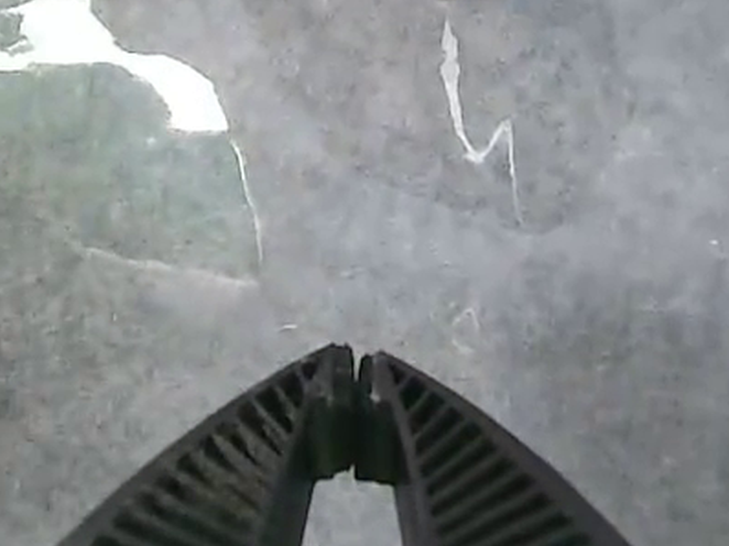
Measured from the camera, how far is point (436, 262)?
0.634ft

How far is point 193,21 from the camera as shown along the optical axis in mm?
227

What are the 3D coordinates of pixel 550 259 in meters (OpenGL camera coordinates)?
(0.043, 0.003, -0.188)

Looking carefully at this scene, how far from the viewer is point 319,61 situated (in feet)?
0.705

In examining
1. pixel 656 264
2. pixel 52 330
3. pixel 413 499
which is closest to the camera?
pixel 413 499

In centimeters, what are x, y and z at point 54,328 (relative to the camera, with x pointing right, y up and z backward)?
(-7.6, -1.4, -21.0)

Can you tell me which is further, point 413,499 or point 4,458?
point 4,458

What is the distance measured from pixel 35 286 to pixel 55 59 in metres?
0.065

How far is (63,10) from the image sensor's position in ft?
0.776

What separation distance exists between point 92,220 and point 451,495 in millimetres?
147

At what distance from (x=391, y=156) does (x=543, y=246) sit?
0.044 m

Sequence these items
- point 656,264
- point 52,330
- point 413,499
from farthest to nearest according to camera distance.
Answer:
point 52,330
point 656,264
point 413,499

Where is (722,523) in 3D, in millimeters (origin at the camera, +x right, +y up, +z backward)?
(72, -51, -166)

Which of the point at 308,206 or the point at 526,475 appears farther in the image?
the point at 308,206

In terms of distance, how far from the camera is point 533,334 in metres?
0.184

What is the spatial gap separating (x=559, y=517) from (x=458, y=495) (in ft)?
0.039

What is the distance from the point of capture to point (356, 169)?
0.671ft

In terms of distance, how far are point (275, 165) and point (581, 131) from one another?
0.076 m

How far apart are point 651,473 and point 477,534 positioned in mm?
93

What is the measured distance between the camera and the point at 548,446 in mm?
177

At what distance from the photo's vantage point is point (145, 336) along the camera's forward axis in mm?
204

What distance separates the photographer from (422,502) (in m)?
0.097

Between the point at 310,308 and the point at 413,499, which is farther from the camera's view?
the point at 310,308
